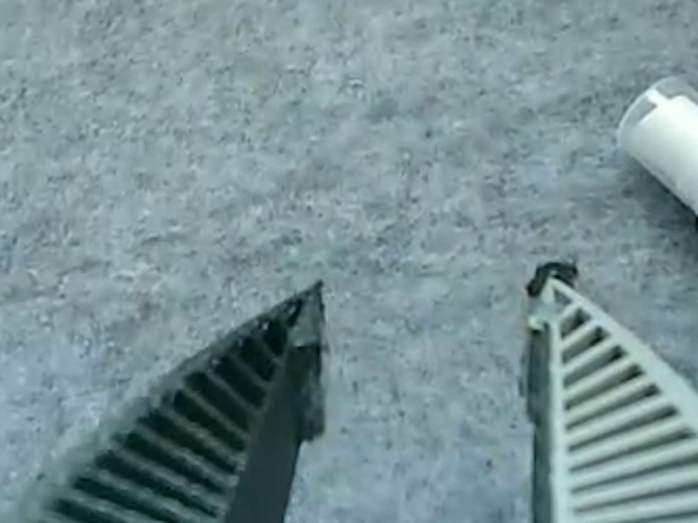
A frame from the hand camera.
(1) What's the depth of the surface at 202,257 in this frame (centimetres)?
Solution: roughly 20.6 cm
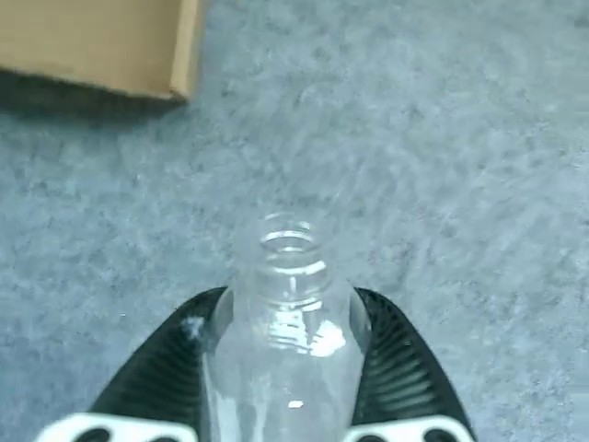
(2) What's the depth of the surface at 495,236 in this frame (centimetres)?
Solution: roughly 23.1 cm
